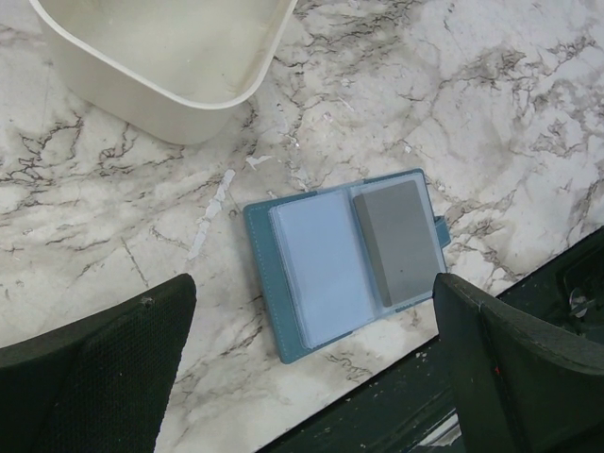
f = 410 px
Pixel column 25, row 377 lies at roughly 7 cm from the camera.
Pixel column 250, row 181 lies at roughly 28 cm from the camera.
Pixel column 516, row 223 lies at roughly 38 cm from the camera.
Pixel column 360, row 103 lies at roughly 32 cm from the camera.
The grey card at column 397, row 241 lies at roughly 30 cm from the camera.
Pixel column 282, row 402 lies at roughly 27 cm from the camera.
